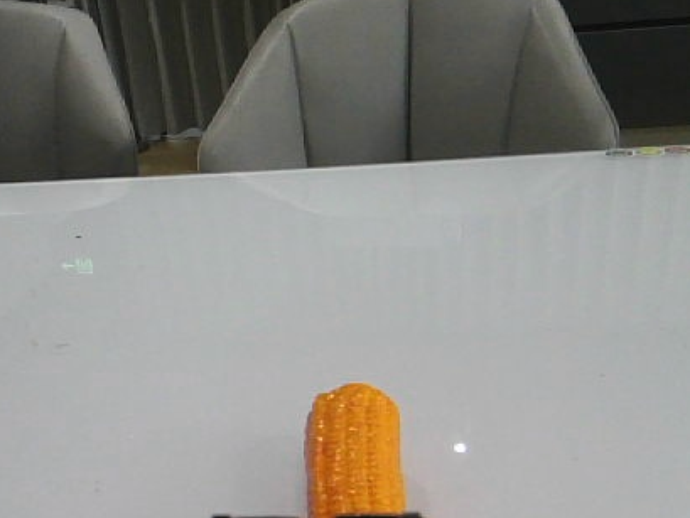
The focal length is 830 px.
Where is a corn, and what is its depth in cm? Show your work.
Pixel: (355, 449)
Opposite edges: (306, 476), (402, 471)
Apparent size = √((402 − 306)² + (476 − 471)²) = 96 px
True size ≈ 4.2 cm
Depth = focal length × true size ÷ apparent size = 830 × 4.2 ÷ 96 = 36.3 cm
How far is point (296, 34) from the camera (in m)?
1.00
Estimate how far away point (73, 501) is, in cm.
41.7
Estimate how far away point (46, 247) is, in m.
0.74
